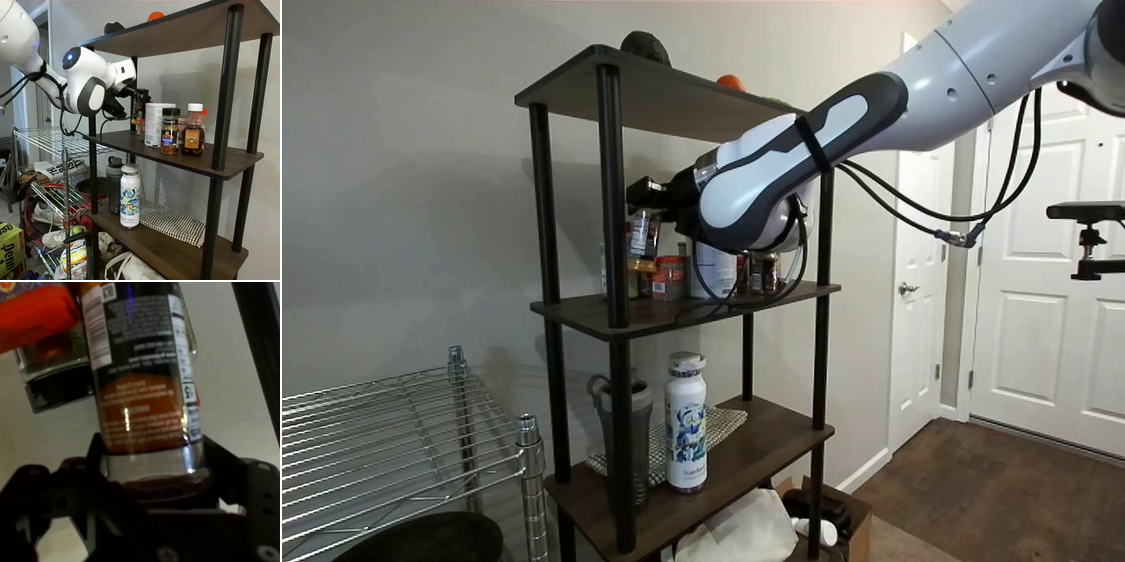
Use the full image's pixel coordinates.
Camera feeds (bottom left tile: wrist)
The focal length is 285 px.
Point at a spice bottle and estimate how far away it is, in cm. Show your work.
Pixel: (140, 367)
Endpoints: (94, 384), (192, 370)
Span in pixels = √((192 − 94)² + (384 − 370)²) = 99 px
Physical span ≈ 4.5 cm
Distance from the camera = focal length × physical span ÷ span in pixels = 285 × 4.5 ÷ 99 = 13.0 cm
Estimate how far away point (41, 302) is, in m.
0.119
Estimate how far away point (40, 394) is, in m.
0.186
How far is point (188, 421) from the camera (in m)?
0.124
